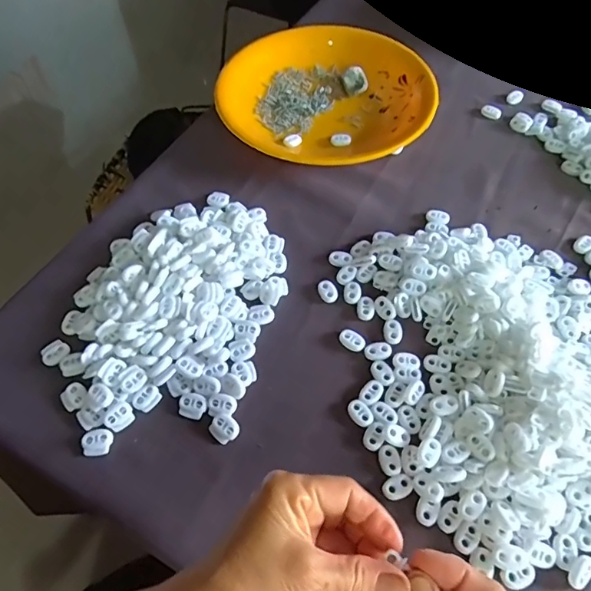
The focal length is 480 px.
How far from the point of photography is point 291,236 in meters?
0.477

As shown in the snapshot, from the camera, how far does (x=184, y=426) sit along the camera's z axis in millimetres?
374

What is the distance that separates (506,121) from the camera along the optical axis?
1.871 ft

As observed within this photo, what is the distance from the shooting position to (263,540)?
234 mm

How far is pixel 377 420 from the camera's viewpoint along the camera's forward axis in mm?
372

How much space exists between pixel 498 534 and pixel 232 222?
339 millimetres

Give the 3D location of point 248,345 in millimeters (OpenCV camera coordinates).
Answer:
(-40, 42, 409)

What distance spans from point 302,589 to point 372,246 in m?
0.306

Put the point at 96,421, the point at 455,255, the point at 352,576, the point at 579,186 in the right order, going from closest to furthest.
the point at 352,576 → the point at 96,421 → the point at 455,255 → the point at 579,186

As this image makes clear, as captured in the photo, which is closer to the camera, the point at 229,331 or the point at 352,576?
the point at 352,576

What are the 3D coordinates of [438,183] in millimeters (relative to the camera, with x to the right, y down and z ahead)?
(154, -121, 517)

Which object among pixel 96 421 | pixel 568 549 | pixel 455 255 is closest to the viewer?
pixel 568 549

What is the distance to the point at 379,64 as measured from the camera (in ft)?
1.988

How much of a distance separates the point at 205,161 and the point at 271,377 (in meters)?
0.267

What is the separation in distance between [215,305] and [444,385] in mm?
202

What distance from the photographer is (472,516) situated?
32.9 centimetres

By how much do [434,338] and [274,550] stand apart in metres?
0.238

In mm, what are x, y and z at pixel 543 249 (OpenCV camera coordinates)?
(240, -44, 464)

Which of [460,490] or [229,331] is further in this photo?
[229,331]

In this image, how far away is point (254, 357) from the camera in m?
0.403

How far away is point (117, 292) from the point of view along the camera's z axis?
41.5 cm

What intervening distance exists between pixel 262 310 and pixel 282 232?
0.304 ft
